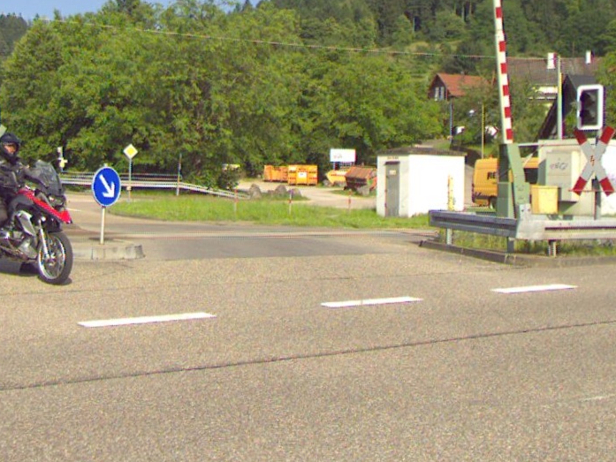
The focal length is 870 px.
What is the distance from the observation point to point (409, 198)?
33072 mm

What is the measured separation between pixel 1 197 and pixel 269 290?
12.0ft

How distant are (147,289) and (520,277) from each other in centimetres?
546

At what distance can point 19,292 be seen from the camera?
9.03m

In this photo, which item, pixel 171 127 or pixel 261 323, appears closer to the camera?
pixel 261 323

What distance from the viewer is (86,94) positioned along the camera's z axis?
56178 millimetres

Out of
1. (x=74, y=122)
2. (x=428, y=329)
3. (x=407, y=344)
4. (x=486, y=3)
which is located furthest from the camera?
(x=74, y=122)

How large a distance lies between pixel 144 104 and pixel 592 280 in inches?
1568

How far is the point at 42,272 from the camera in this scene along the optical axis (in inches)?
412

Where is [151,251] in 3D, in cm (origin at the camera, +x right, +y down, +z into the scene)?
(-248, 32, 1370)

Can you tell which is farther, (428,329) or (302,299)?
(302,299)

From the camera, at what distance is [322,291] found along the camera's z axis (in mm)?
10455

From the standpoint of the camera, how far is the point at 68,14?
7549 cm

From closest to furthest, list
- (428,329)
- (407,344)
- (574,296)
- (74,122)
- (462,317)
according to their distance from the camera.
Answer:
(407,344)
(428,329)
(462,317)
(574,296)
(74,122)

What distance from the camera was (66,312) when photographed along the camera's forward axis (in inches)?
318

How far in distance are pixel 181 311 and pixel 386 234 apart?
11045 mm

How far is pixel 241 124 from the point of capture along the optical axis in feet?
189

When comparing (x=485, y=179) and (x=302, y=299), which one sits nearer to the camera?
(x=302, y=299)

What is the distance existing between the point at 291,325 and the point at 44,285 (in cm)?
313

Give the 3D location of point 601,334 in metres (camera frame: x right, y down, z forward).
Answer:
(2.63, 0.90, 8.89)

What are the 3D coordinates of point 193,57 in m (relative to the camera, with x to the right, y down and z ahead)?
(-6.45, -9.45, 49.01)

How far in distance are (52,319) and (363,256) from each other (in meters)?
7.50

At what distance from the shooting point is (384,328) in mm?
8400
